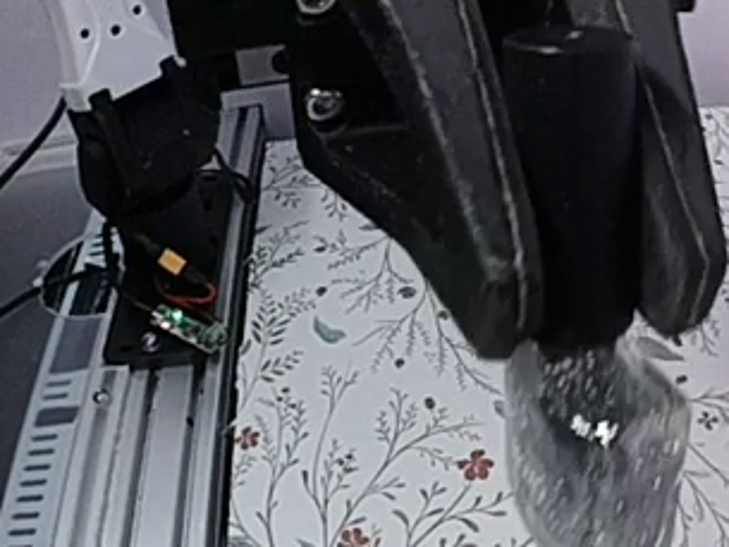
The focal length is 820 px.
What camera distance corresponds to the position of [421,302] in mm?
518

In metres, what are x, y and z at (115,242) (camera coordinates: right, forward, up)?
(-0.185, 0.587, 0.024)

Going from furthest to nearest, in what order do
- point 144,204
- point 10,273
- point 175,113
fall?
point 10,273
point 144,204
point 175,113

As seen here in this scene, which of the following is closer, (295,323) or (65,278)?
(295,323)

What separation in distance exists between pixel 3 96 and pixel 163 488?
18.28 inches

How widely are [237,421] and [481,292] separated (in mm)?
395

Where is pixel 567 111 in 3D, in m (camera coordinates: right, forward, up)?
(0.021, 0.081, 0.017)

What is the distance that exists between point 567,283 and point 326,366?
0.406 meters

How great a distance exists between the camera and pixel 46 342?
52.7cm

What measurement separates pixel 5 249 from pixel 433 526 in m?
0.419

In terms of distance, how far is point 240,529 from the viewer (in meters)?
0.404

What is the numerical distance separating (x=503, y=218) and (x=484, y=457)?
0.357 metres

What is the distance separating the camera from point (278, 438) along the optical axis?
0.446 metres

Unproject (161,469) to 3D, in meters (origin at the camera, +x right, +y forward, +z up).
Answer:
(-0.115, 0.438, -0.108)

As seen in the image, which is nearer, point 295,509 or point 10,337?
point 295,509

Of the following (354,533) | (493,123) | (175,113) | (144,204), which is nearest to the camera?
(493,123)

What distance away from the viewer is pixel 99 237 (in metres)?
0.613

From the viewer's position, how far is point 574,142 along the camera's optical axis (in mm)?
82

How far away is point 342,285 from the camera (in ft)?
1.769

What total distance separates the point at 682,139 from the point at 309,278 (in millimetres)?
469

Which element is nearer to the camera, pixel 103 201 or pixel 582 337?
pixel 582 337

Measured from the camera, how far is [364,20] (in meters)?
0.096

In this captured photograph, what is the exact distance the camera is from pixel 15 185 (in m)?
0.688
